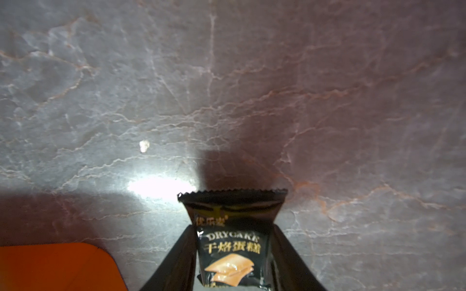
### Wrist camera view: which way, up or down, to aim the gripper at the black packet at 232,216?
up

